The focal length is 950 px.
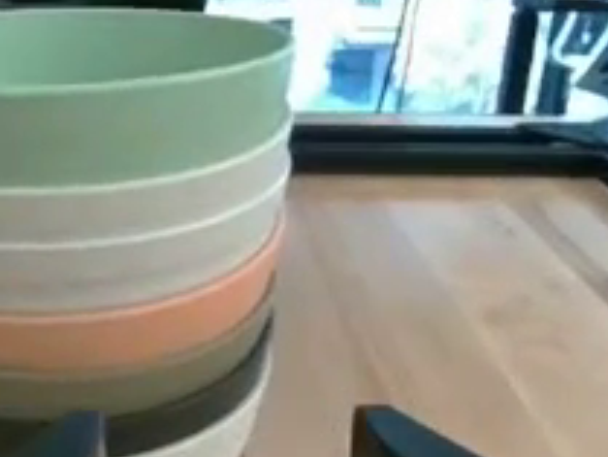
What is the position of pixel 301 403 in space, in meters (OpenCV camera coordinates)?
(-0.002, 0.081, 0.441)

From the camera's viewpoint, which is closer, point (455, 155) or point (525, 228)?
point (525, 228)

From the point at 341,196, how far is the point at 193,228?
19.00 inches

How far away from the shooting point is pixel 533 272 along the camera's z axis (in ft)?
2.005

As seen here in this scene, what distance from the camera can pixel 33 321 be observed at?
9.17 inches

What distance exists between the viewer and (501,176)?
2.601 feet

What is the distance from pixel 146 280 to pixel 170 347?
24mm

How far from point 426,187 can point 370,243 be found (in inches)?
5.08

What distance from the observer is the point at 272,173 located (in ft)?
0.878

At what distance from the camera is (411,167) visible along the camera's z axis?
78.5 centimetres

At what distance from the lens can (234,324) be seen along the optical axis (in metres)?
0.273

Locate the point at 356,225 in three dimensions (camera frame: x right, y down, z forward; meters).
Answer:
(0.033, -0.001, 0.664)

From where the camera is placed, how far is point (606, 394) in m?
0.479

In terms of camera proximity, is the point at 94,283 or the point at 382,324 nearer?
the point at 94,283

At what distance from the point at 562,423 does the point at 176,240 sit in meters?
0.271

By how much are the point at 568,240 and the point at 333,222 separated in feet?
0.514

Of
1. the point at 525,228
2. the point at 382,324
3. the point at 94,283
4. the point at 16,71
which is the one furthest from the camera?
the point at 525,228

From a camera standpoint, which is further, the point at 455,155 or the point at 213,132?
the point at 455,155

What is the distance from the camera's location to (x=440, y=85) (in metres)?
3.618

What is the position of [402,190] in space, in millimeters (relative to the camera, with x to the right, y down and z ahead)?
(71, -28, 738)

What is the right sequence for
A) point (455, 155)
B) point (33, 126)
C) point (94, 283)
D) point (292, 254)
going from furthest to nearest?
point (455, 155)
point (292, 254)
point (94, 283)
point (33, 126)

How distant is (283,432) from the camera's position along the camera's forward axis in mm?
419

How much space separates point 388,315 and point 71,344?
0.316 meters
